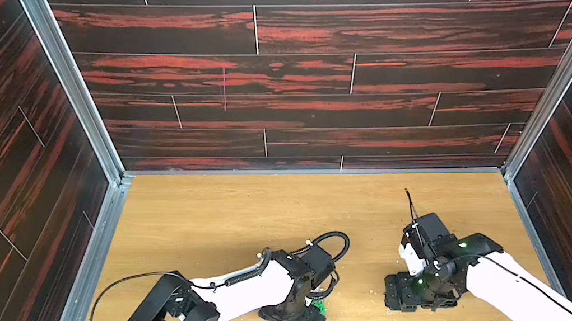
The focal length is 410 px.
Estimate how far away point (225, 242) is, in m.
1.06
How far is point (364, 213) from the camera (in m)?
1.14
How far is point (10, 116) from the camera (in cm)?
80.9
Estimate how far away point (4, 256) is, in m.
0.80
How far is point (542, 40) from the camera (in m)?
0.94
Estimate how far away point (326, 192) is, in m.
1.19
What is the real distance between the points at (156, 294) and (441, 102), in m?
0.87
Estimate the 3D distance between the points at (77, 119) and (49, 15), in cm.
25.9
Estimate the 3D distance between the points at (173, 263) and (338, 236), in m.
0.46
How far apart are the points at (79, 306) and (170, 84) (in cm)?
58.2
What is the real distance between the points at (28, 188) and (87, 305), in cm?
29.9
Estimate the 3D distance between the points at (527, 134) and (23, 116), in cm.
123.4
